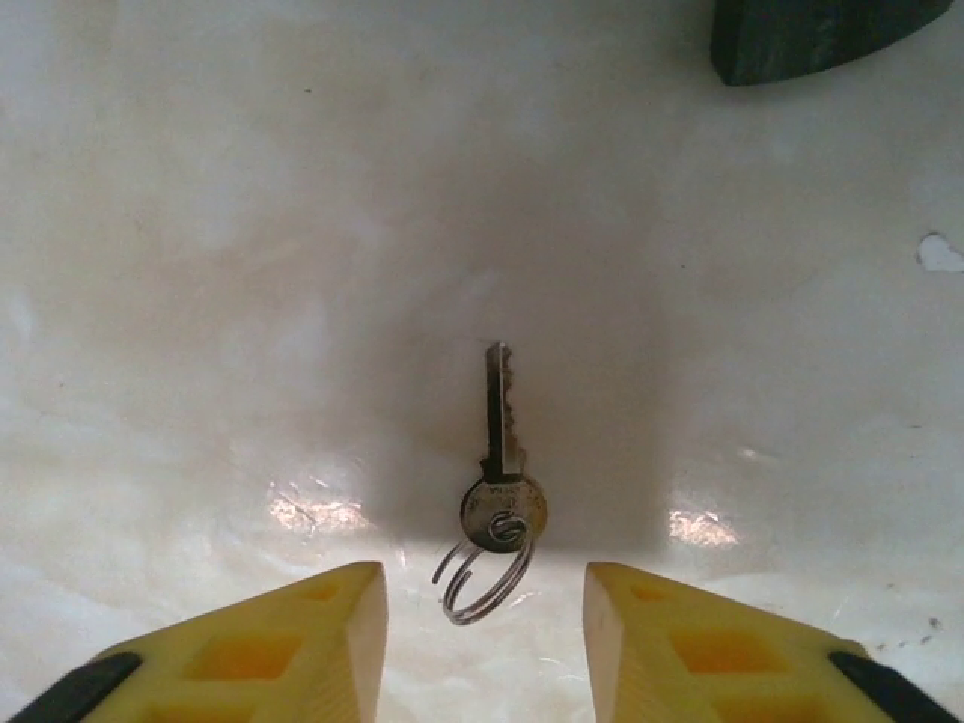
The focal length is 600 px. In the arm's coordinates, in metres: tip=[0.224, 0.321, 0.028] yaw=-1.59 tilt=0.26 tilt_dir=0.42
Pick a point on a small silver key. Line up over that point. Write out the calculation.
Small silver key: pixel (499, 452)
Spot straight below the gripper: (496, 533)
Gap right in the picture ≈ 0.000 m
Gap up in the picture ≈ 0.016 m
Picture right, in the arm's axes = (cos(yaw), sin(yaw)) = (cos(-1.59), sin(-1.59)) = (-0.019, -1.000)
Picture up, in the arm's axes = (-sin(yaw), cos(yaw)) = (1.000, -0.019)
Move = gap right × picture right + gap up × picture up = 0.000 × (-0.019, -1.000) + 0.016 × (1.000, -0.019) = (0.016, 0.000) m
New position = tip + move = (0.224, 0.321) + (0.016, 0.000) = (0.240, 0.321) m
Distance to move = √(0.016² + 0.000²) = 0.016 m
Lined up already (within 0.02 m)? 0.016 < 0.02, so yes
